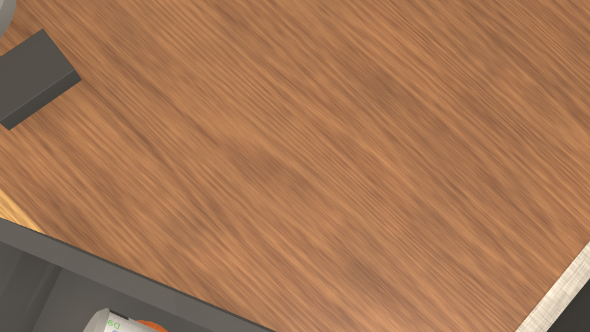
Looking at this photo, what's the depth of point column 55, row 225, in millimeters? Approximately 567 millimeters.
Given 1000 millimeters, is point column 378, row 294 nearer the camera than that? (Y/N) Y.
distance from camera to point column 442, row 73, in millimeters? Approximately 622 millimeters.
